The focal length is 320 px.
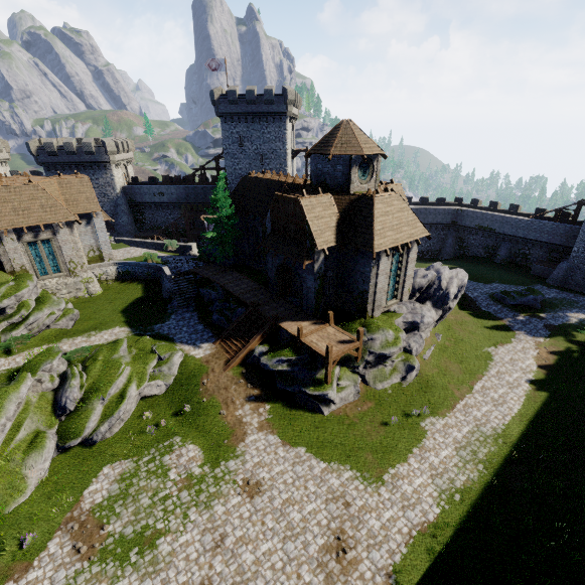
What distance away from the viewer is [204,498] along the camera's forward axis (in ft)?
55.5

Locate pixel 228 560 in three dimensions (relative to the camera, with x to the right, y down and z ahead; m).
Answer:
(-2.89, 12.08, 14.42)

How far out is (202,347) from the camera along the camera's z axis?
25844 millimetres

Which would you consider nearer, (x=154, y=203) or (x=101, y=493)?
(x=101, y=493)

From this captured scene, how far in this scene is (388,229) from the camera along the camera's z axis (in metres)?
23.3

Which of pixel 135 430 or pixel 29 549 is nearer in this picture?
pixel 29 549

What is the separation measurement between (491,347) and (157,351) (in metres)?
28.4

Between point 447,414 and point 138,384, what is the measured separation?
21.3 metres

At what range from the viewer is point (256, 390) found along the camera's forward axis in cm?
2299

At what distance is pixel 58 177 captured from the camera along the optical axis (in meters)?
34.8

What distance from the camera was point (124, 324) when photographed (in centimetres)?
2895

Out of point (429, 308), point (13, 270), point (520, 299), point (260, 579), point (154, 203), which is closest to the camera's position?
point (260, 579)

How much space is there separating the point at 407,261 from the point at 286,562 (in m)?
21.0

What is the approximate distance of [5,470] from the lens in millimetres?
17467

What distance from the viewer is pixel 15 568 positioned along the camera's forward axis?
14.4 m

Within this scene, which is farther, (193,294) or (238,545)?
(193,294)

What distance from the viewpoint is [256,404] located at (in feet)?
73.1

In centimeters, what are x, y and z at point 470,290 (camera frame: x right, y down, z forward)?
(2150, -23, 3818)

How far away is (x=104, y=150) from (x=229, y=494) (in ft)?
171

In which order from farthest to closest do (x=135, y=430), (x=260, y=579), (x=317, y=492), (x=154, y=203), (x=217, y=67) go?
(x=154, y=203)
(x=217, y=67)
(x=135, y=430)
(x=317, y=492)
(x=260, y=579)

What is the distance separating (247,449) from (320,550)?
267 inches

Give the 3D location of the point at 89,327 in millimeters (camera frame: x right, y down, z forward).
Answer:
(-17601, 3073, 28440)

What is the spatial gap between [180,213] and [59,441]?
142 feet
